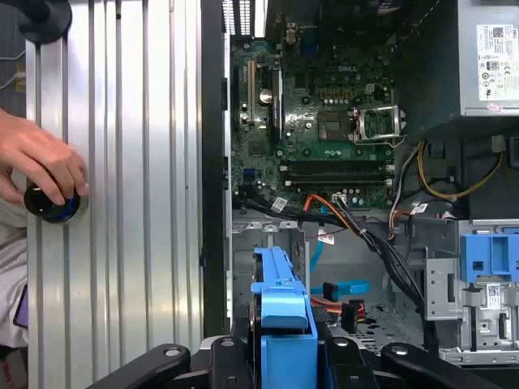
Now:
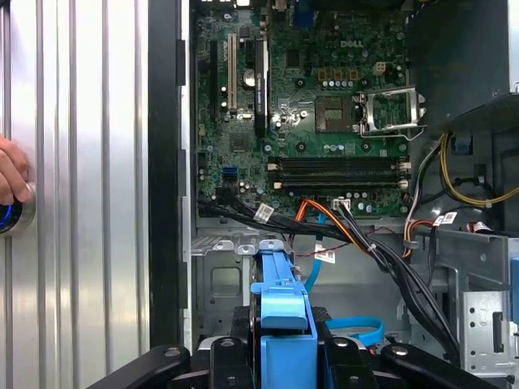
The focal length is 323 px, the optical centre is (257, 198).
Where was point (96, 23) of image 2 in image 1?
[138, 49]
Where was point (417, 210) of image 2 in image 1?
[399, 203]
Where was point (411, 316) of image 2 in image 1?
[393, 284]
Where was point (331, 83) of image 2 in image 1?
[330, 101]
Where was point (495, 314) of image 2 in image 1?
[449, 274]
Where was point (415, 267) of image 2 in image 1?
[397, 247]
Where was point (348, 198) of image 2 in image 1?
[344, 194]
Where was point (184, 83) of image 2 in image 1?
[227, 109]
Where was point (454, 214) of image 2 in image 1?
[425, 205]
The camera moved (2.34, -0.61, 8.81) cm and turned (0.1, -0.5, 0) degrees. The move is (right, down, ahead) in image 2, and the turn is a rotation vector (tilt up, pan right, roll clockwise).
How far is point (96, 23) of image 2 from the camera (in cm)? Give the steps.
Same point in image 1: (138, 49)
Lens distortion: small
Corrected for the turn = (138, 49) rotated by (-0.1, 0.5, 0) degrees = (141, 50)
Shift in x = 141 - 96 = 45 px
Pixels from centre = 141 - 257 = -116 px
Depth = (focal length * move right - pixels from centre * move ahead) / shift = (323 * 2.34 - (-116) * 8.81) / 45 = (755.82 - (-1021.96)) / 45 = 1777.78 / 45 = 39.5 cm
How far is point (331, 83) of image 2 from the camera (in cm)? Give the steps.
Same point in image 1: (330, 101)
Lens distortion: small
Corrected for the turn = (330, 101) rotated by (-0.1, 0.5, 0) degrees = (333, 101)
Shift in y = 101 - 83 = 18 px
Pixels from centre = 101 - 198 = -97 px
Depth = (focal length * move down - pixels from centre * move ahead) / shift = (323 * (-0.61) - (-97) * 8.81) / 18 = (-197.03 - (-854.57)) / 18 = 657.54 / 18 = 36.5 cm
